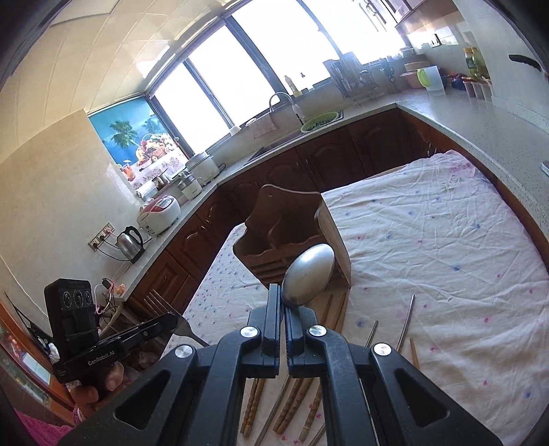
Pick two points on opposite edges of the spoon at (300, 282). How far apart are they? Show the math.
Physical size ≈ 3.3 cm
Endpoints: (283, 300), (332, 251)
Apparent size = √((332 - 283)² + (300 - 251)²) = 69 px
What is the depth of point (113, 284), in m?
1.10
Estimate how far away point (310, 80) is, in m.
1.46
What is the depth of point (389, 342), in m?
0.21
